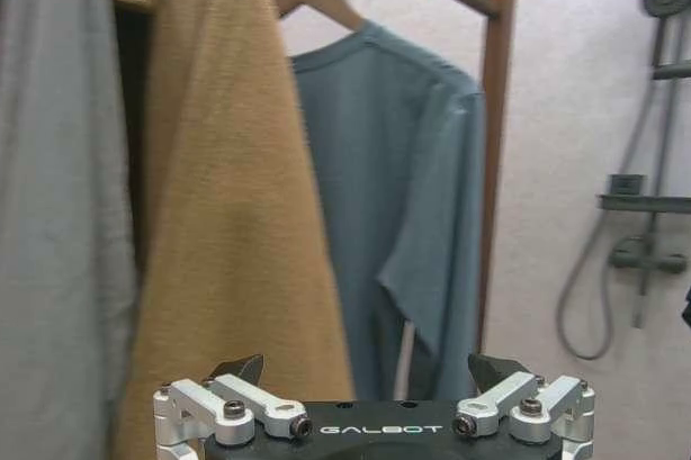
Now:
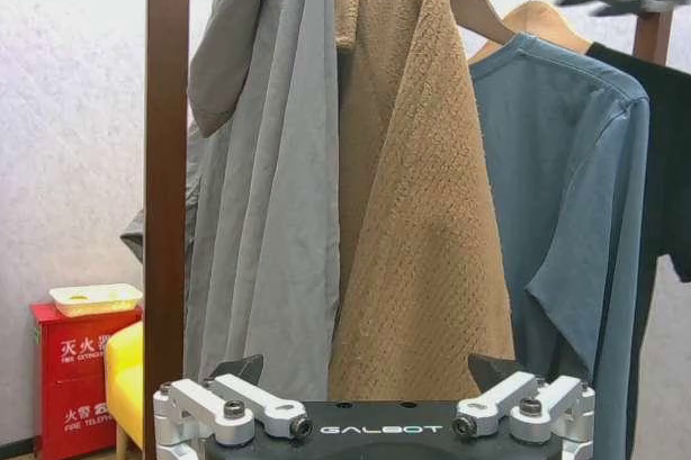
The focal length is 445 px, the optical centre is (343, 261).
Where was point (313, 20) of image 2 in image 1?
out of view
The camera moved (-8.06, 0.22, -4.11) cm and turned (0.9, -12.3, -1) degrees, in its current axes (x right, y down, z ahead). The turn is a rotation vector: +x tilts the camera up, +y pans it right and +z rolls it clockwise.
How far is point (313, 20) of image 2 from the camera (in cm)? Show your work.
Same point in image 1: out of view, so can't triangulate
Depth by eye ≈ 30.4 cm
